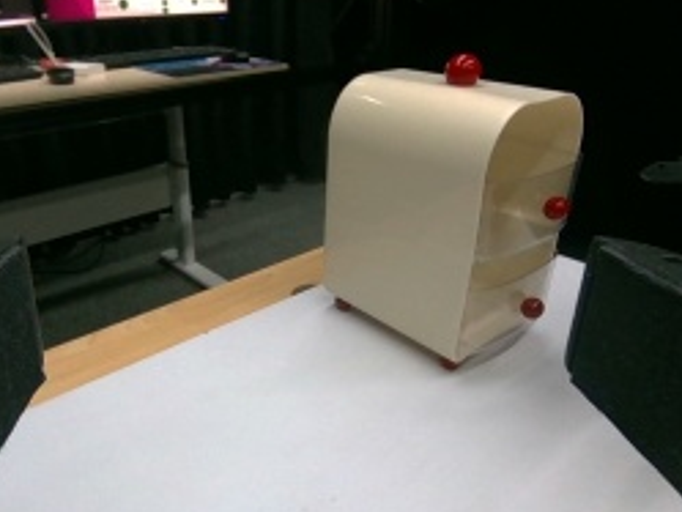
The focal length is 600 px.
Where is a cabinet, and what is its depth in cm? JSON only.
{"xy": [450, 206], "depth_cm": 42.4}
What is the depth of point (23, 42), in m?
1.534
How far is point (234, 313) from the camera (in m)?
0.601
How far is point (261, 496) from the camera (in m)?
0.367
